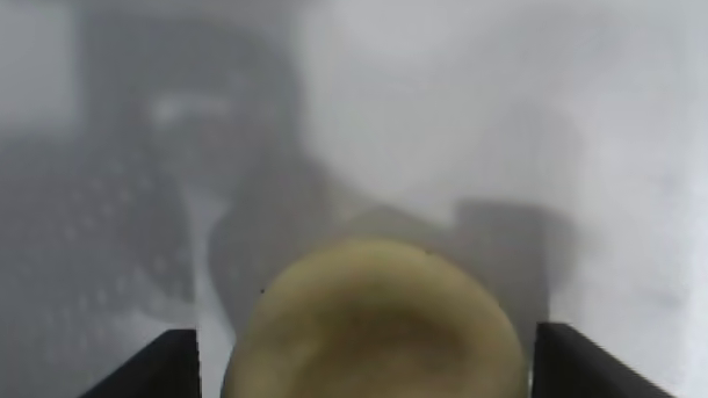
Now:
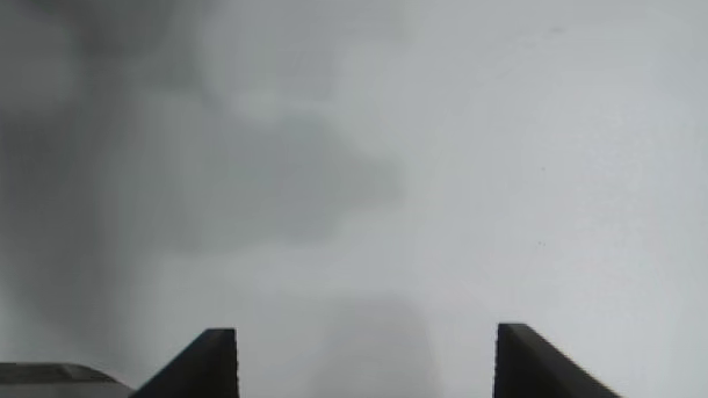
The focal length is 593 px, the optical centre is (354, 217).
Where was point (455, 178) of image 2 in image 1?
out of view
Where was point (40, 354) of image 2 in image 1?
out of view
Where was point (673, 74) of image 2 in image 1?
out of view
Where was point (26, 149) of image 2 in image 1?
out of view
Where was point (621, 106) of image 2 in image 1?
out of view
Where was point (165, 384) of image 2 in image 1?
on the gripper
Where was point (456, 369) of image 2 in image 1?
out of view
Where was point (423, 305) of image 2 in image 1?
out of view
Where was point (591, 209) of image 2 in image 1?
out of view
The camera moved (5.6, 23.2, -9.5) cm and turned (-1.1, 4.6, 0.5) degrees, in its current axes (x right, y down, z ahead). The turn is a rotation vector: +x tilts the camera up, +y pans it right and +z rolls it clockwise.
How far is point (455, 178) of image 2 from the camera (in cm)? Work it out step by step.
Same point in image 1: out of view, so can't triangulate
Depth ~ 26.4 cm
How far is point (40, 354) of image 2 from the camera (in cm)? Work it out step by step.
Same point in image 1: out of view, so can't triangulate
Depth ~ 29.5 cm
